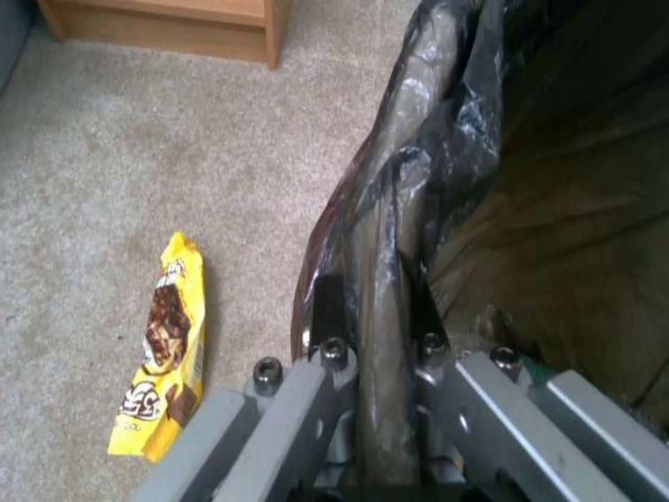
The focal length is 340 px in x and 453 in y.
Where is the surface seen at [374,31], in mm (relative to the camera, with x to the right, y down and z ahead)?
(84, -336, 677)

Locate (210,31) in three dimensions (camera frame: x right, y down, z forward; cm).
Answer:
(-20.9, -28.7, 57.8)

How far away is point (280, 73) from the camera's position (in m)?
0.599

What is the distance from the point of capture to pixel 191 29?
1.898ft

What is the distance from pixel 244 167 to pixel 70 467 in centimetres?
32.7

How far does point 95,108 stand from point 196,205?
0.233 meters

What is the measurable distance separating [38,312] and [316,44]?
0.530m

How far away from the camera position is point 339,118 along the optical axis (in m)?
0.556

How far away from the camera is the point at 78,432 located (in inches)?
13.15

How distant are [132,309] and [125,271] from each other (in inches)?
1.72

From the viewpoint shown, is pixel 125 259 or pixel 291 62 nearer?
pixel 125 259

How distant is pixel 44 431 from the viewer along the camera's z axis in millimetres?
332

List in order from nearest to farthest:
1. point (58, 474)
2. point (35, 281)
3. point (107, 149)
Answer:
point (58, 474)
point (35, 281)
point (107, 149)

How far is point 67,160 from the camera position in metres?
0.482

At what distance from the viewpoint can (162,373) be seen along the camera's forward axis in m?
0.311

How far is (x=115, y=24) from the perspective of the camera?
0.582 metres

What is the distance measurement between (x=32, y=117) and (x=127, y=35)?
182 mm

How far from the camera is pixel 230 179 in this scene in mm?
486

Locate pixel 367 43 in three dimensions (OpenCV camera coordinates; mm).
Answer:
(68, -308, 656)

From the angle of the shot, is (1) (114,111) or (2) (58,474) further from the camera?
(1) (114,111)

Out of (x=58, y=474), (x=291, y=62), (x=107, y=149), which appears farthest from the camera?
(x=291, y=62)

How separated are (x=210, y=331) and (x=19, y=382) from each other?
191 mm

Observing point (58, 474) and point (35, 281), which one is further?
point (35, 281)
